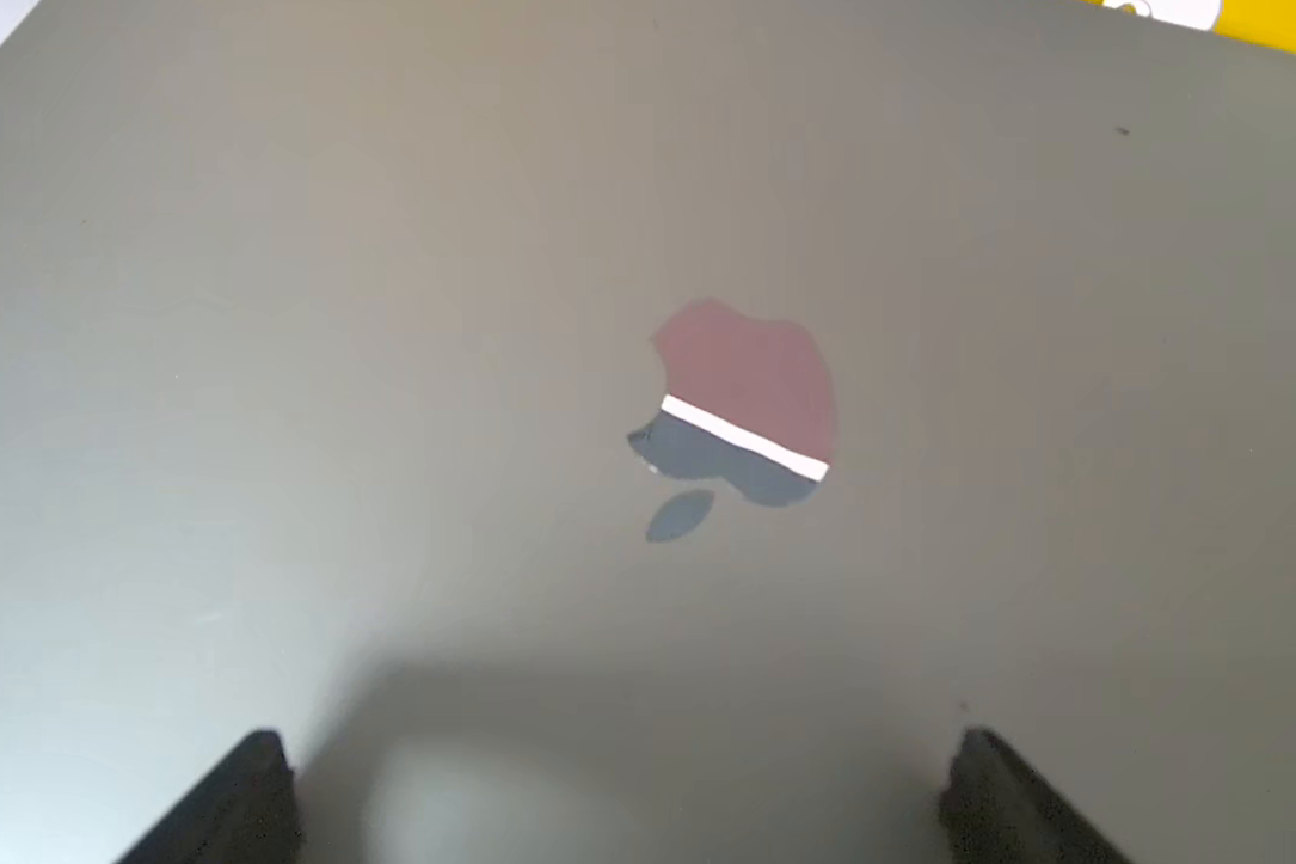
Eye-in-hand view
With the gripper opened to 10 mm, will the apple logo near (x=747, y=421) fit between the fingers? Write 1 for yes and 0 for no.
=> 0
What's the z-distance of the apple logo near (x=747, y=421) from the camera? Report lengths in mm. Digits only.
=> 118
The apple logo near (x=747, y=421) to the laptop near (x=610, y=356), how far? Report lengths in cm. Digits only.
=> 2.2
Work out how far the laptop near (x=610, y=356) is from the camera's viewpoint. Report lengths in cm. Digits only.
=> 12.2
